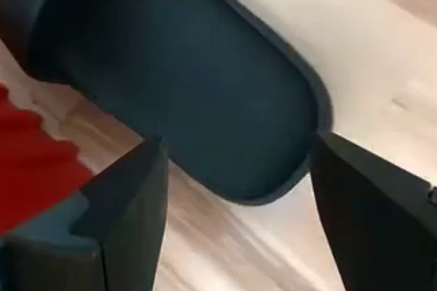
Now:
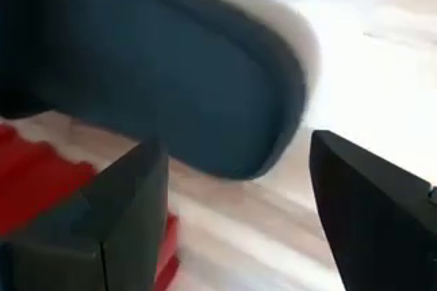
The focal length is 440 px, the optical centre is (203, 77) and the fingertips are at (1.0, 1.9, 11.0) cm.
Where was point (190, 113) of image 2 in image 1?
[212, 122]
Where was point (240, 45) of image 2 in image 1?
[291, 70]
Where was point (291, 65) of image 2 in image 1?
[326, 108]
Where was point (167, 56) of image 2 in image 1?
[212, 63]
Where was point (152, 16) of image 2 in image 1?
[212, 23]
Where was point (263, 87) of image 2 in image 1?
[298, 119]
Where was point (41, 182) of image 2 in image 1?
[16, 149]
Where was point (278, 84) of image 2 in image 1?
[314, 117]
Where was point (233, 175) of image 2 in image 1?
[233, 196]
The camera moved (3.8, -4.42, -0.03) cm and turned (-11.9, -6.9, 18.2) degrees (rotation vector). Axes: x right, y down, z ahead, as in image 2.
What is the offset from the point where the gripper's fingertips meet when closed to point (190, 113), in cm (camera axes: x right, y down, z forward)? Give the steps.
Same point in image 1: (212, 122)
Lens distortion: small
Corrected for the turn = (212, 122) rotated by (11.9, 6.9, -18.2) degrees = (264, 18)
Parallax in y = 18 − 113 = -95 px
Pixels from centre = 18 − 77 = -59 px
Depth = (focal length × move down − pixels from centre × move ahead) / parallax = (440 × (-4.42) − (-59) × (-0.03)) / (-95) = (-1944.8 − 1.77) / (-95) = -1946.57 / (-95) = 20.5 cm
Right of the camera = (x − centre x) × depth / focal length = (190 − 203) × 20.5 / 440 = -0.6 cm
Down from the camera = (y − centre y) × depth / focal length = (113 − 77) × 20.5 / 440 = 1.7 cm
Offset = (right, down, depth) − fingertips = (-0.6, 1.7, 20.5) − (1.0, 1.9, 11.0) = (-1.6, -0.2, 9.5) cm
Is that point where the fingertips would close? no
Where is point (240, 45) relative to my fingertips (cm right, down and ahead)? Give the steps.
Same point in image 1: (291, 70)
Lens distortion: small
Corrected for the turn = (291, 70) rotated by (11.9, 6.9, -18.2) degrees = (329, -61)
Parallax in y = -61 − 45 = -106 px
Pixels from centre = -61 − 77 = -138 px
Depth = (focal length × move down − pixels from centre × move ahead) / parallax = (440 × (-4.42) − (-138) × (-0.03)) / (-106) = (-1944.8 − 4.14) / (-106) = -1948.94 / (-106) = 18.4 cm
Right of the camera = (x − centre x) × depth / focal length = (240 − 203) × 18.4 / 440 = 1.5 cm
Down from the camera = (y − centre y) × depth / focal length = (45 − 77) × 18.4 / 440 = -1.3 cm
Offset = (right, down, depth) − fingertips = (1.5, -1.3, 18.4) − (1.0, 1.9, 11.0) = (0.5, -3.2, 7.4) cm
Is that point where the fingertips would close? no
